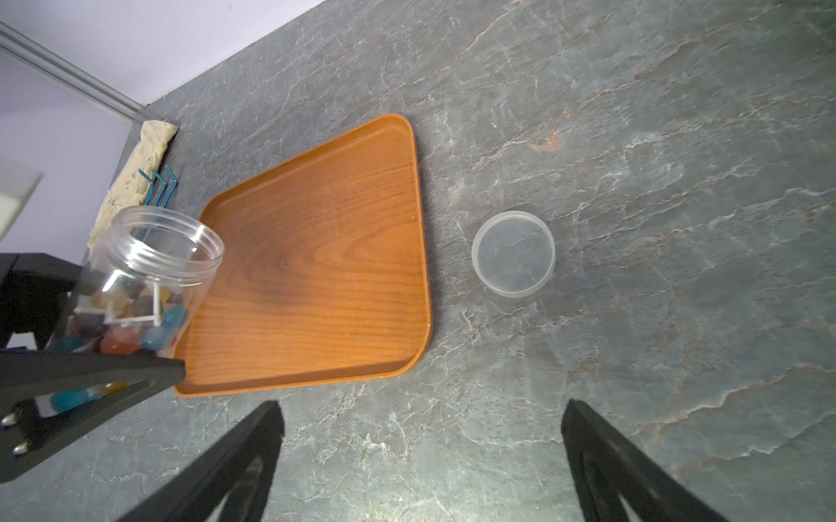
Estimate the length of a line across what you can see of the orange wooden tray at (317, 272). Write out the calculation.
Actual size: about 22.7 cm
Opposite edges: (284, 162), (307, 386)
Size in pixels = sqrt((307 - 284)^2 + (386 - 162)^2) = 225 px
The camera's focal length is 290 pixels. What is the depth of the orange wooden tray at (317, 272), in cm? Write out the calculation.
Distance = focal length * actual size / size in pixels = 290 * 22.7 / 225 = 29.3 cm
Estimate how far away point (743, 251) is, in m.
0.158
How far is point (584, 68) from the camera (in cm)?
22.6
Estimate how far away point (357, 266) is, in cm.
26.0
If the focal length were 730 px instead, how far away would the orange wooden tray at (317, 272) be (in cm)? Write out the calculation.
Distance = focal length * actual size / size in pixels = 730 * 22.7 / 225 = 73.6 cm
